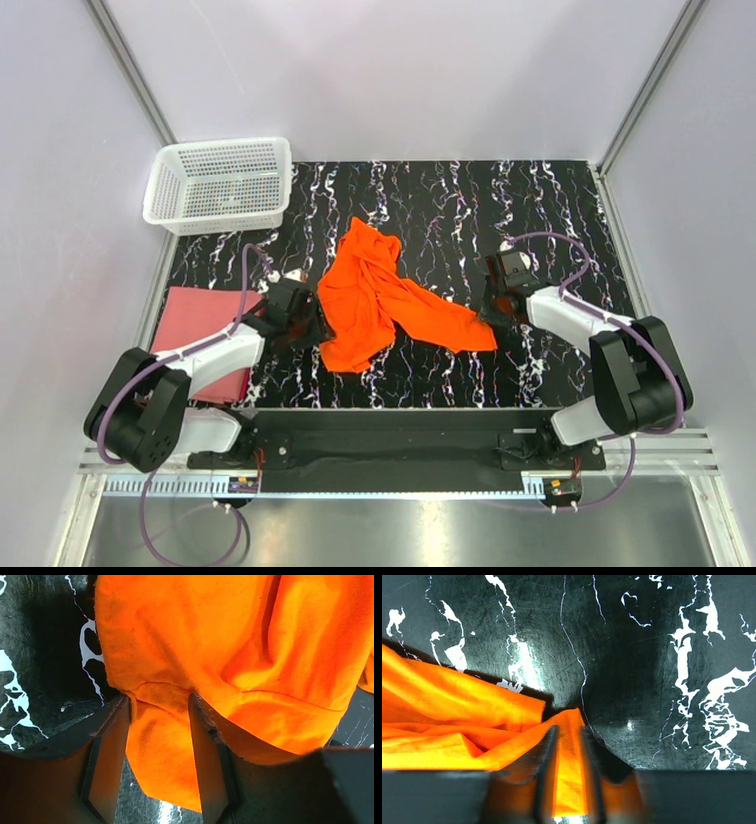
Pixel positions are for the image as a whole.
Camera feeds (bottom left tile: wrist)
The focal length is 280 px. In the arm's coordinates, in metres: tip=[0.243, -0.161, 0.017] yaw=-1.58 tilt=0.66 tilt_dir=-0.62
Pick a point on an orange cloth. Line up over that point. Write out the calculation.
Orange cloth: at (217, 601)
Spot straight below the gripper: (152, 697)
Offset right in the image: about 0.037 m
Offset up in the image: about 0.051 m
Image right, in the arm's axes = (cos(yaw), sin(yaw)) = (cos(-1.58), sin(-1.58)) = (-0.009, -1.000)
Image up, in the arm's axes = (-sin(yaw), cos(yaw)) = (1.000, -0.009)
Move = offset right * image right + offset up * image up = 0.037 * (-0.009, -1.000) + 0.051 * (1.000, -0.009) = (0.051, -0.037) m
New position = tip + move = (0.243, -0.161) + (0.051, -0.037) = (0.294, -0.198) m
Length of the move = sqrt(0.051^2 + (-0.037)^2) = 0.063 m
Lined up already (within 0.02 m)? 0.063 >= 0.02, so no
